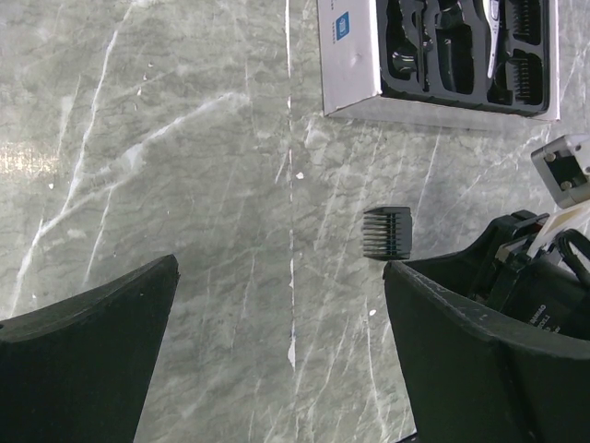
How far is the spot at (66, 282) from me, looking through this camera? [centimetres] Just the number. 20.3
Identify the one closer to the camera: the spot at (193, 185) or the spot at (330, 223). spot at (193, 185)
what depth is the spot at (503, 72) at
[centimetres] Just the number. 35.4
What's the distance from my viewpoint to the spot at (326, 351)? [centimetres] Just the number. 30.1
the depth at the spot at (71, 98)? [centimetres] Just the number. 20.2
